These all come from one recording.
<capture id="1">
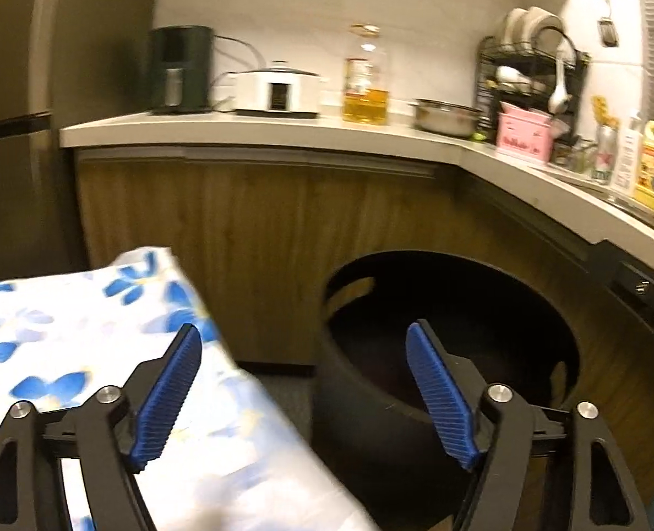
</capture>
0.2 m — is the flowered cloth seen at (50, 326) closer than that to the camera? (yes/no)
no
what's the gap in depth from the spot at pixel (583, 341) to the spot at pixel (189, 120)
0.303 m
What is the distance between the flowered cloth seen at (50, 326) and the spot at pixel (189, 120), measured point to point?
0.564 m
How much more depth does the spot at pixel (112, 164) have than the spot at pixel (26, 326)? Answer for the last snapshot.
0.431 m
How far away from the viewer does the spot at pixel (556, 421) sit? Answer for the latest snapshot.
0.072 m
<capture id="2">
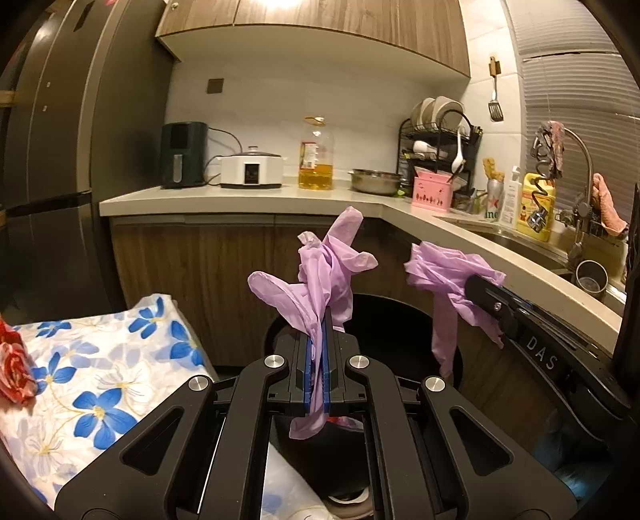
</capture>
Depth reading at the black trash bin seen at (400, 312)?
0.334 m
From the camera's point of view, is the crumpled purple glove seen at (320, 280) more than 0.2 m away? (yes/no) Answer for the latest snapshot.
no
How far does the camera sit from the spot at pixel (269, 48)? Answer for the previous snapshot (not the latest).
1.039 m
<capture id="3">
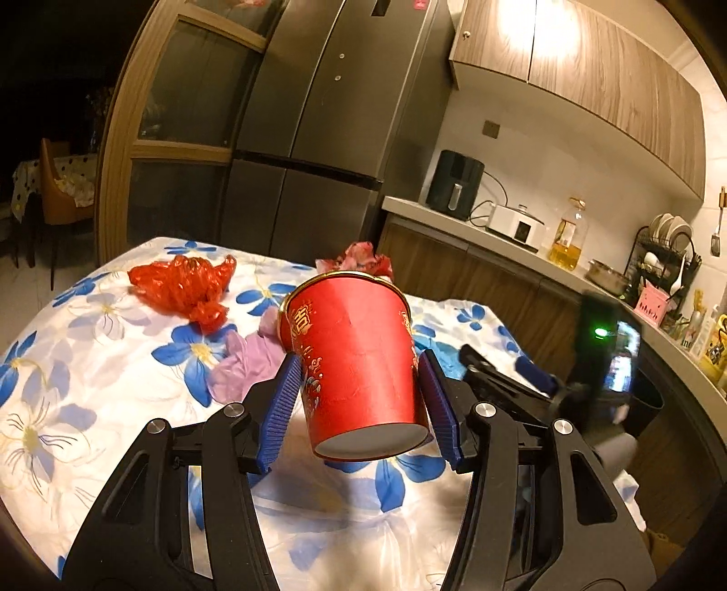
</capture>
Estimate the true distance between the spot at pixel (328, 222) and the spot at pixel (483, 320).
0.623 m
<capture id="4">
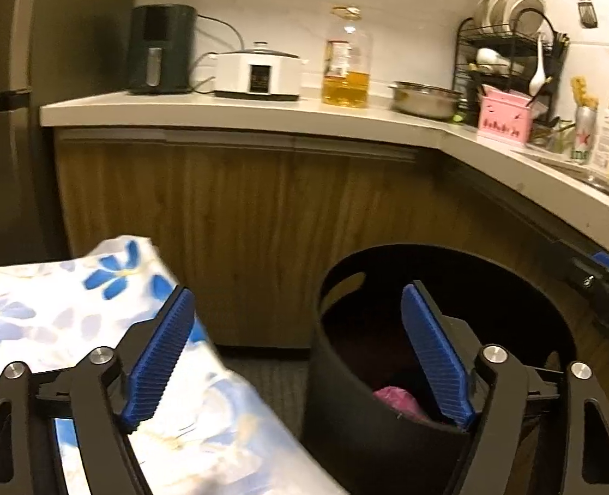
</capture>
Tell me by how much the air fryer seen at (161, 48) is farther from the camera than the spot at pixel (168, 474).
0.647 m
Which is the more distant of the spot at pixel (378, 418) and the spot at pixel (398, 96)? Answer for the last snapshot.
the spot at pixel (398, 96)
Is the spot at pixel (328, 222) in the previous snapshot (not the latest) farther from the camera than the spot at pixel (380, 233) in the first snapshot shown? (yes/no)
yes
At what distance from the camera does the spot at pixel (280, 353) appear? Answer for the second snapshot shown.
0.089 m
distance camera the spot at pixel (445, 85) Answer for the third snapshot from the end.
1.050 m
